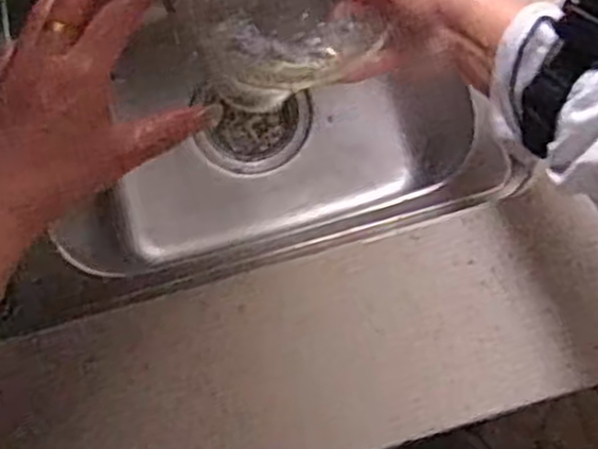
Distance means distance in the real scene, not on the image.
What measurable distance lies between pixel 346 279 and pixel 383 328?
3.7 centimetres

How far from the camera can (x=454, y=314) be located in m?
0.491

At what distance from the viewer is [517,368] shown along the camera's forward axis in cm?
48.0

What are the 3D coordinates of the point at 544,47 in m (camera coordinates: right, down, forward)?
(0.122, -0.088, 0.375)

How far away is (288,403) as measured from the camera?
1.611 feet

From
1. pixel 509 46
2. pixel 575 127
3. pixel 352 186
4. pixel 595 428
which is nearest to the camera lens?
pixel 575 127

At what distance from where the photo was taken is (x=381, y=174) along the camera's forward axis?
27.65 inches

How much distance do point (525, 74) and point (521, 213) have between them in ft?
0.413

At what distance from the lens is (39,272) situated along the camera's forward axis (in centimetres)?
51.7

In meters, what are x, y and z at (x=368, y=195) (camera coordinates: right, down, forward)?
(0.062, -0.027, 0.690)

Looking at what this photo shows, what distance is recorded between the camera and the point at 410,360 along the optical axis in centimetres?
49.3

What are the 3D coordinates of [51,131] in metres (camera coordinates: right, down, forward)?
(-0.115, -0.044, 0.366)

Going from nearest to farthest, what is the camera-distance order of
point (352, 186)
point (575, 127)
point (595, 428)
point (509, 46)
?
point (575, 127), point (509, 46), point (595, 428), point (352, 186)

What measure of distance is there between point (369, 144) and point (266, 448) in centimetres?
31.3

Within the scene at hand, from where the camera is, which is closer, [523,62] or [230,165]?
[523,62]

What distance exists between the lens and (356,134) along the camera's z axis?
28.07 inches

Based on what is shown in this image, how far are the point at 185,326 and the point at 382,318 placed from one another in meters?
0.121

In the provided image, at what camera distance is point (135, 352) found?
48.1 centimetres

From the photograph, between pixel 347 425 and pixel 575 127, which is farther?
pixel 347 425

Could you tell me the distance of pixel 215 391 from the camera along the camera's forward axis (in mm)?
489

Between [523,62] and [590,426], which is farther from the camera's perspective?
[590,426]

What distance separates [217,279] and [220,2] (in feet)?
0.587

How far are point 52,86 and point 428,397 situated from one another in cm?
28.2
